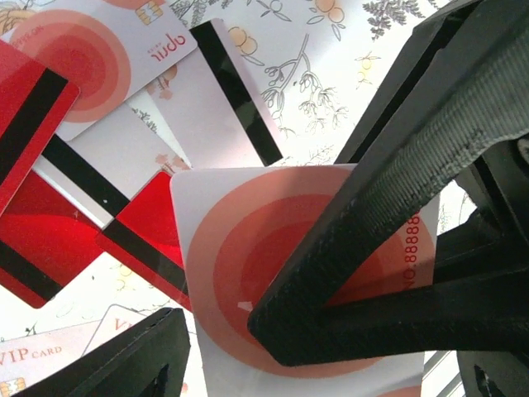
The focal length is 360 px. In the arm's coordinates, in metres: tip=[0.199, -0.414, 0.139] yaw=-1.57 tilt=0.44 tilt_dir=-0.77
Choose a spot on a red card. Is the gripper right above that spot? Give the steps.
Red card: pixel (20, 98)
Where the gripper would land: (324, 326)
Offset right in the image ≈ -0.114 m
Offset up in the image ≈ 0.075 m
Image right, in the arm's axes = (cos(yaw), sin(yaw)) = (cos(-1.57), sin(-1.57)) = (0.001, -1.000)
Image up, in the arm's axes = (-sin(yaw), cos(yaw)) = (1.000, 0.001)
Move = offset right × image right + offset up × image up = -0.114 × (0.001, -1.000) + 0.075 × (1.000, 0.001) = (0.075, 0.114) m
New position = tip + move = (0.199, -0.414) + (0.075, 0.114) = (0.274, -0.300) m
Length of the move = √(0.075² + 0.114²) = 0.136 m
Lined up (within 0.02 m)? 0.136 ≥ 0.02, so no
